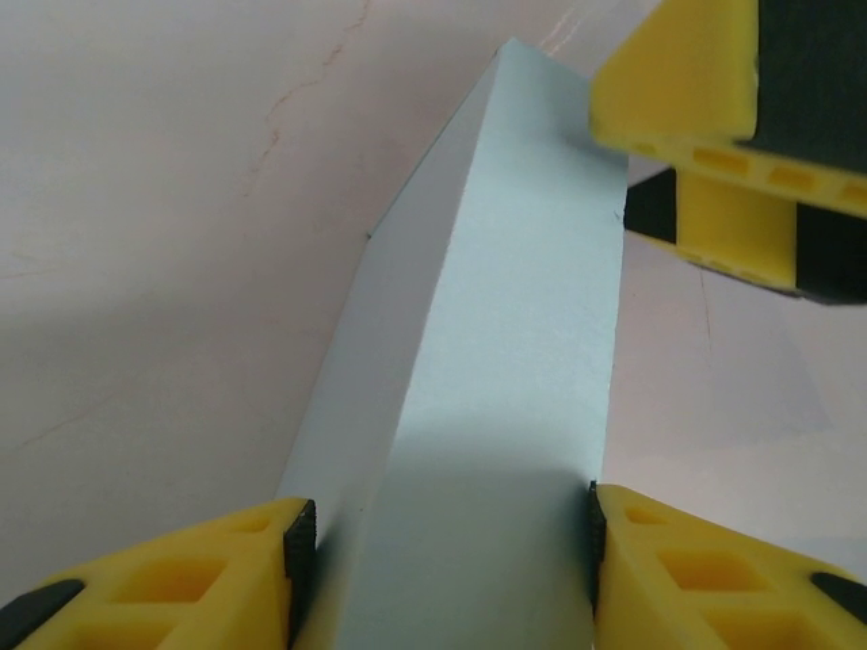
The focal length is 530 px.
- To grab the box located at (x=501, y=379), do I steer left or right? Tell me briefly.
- The box located at (x=501, y=379) lies to the gripper's right.
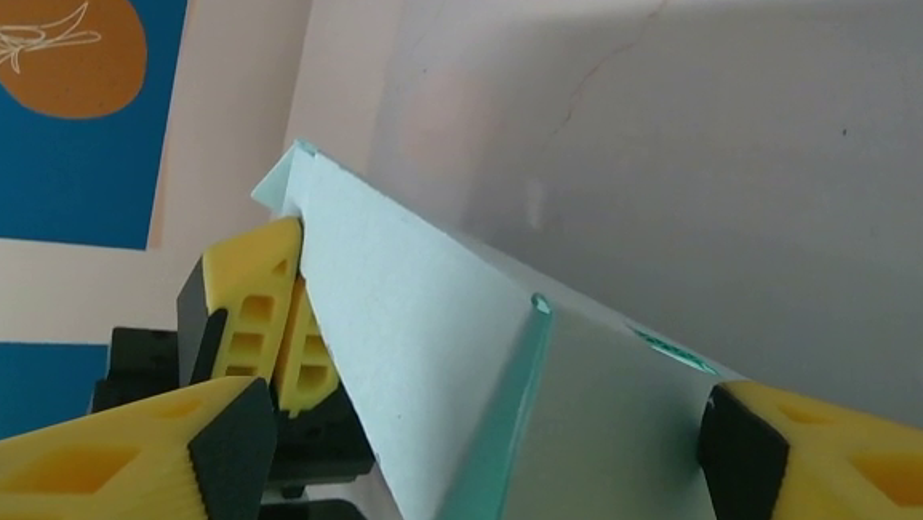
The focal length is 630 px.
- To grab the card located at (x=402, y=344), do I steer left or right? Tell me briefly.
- The card located at (x=402, y=344) lies to the gripper's left.
